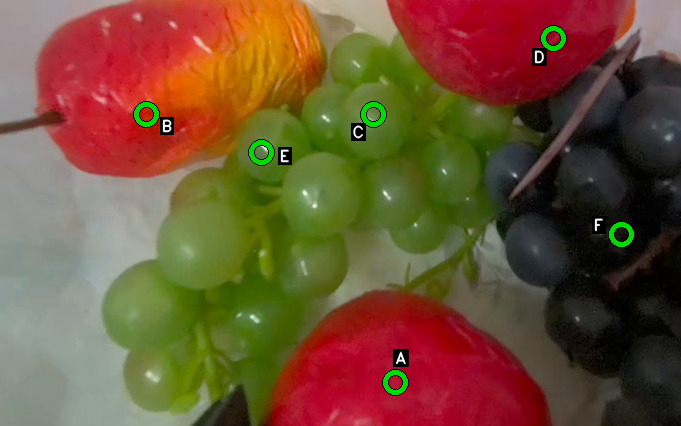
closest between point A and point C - Point A
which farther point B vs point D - Point B
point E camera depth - 12.8 centimeters
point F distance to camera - 11.7 centimeters
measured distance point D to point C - 4.6 centimeters
